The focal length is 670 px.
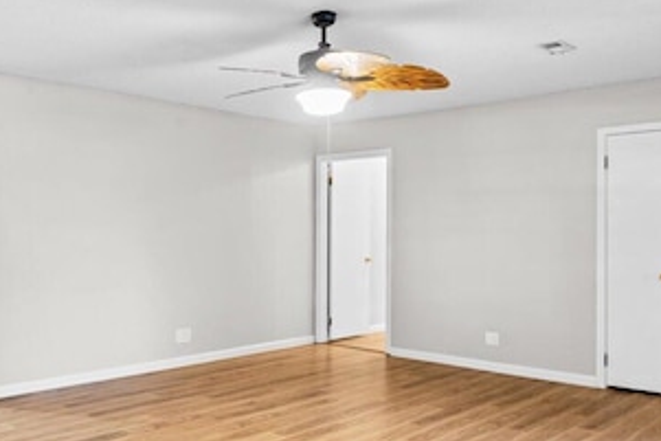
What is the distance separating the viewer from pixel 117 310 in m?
5.73

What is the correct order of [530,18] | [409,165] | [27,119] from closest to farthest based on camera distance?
[530,18] < [27,119] < [409,165]

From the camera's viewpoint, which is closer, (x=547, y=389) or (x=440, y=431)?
(x=440, y=431)

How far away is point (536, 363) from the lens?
652 centimetres

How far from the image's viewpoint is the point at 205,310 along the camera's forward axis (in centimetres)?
657

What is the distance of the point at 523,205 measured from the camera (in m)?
6.61

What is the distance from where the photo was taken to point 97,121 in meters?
5.59

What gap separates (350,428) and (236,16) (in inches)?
107

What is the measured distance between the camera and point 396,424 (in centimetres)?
471

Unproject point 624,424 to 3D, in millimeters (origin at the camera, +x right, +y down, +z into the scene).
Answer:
(1944, 1399, 5072)

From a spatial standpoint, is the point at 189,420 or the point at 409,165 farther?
the point at 409,165

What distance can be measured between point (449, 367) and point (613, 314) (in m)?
1.50

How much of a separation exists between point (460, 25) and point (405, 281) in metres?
3.50

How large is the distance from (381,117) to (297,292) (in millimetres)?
2134

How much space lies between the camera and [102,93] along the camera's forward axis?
563 centimetres

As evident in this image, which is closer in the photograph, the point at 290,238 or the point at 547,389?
the point at 547,389

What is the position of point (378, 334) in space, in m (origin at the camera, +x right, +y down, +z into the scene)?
(0.55, 1.44, 8.74)

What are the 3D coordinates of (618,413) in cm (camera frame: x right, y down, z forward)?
(201, 140, 536)

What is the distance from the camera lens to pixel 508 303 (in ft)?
21.9

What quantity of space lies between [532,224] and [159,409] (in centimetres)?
376

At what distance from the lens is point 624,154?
6122 mm

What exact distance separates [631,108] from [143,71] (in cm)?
397

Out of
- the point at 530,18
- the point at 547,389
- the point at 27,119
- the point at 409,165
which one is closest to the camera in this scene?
the point at 530,18
